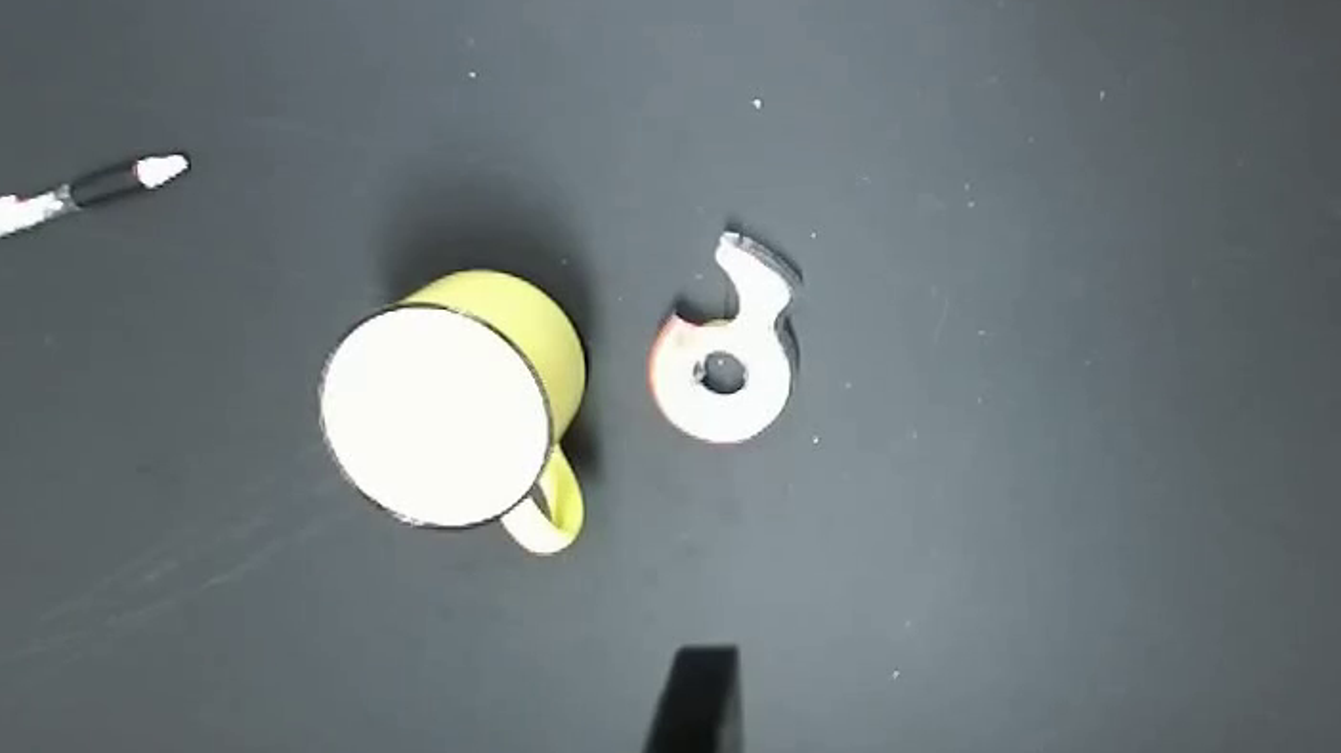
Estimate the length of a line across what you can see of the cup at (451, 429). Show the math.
True span ≈ 10.7 cm
Endpoints: (450, 527), (454, 276)
Span in the image = √((454 - 450)² + (527 - 276)²) = 251 px
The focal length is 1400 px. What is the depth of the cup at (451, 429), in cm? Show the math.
Distance from the camera = focal length · true span / span in the image = 1400 · 10.7 / 251 = 59.7 cm
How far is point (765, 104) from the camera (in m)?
0.588
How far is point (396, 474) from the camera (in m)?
0.568
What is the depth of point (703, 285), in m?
0.620
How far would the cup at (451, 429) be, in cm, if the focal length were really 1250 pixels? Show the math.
Distance from the camera = focal length · true span / span in the image = 1250 · 10.7 / 251 = 53.3 cm
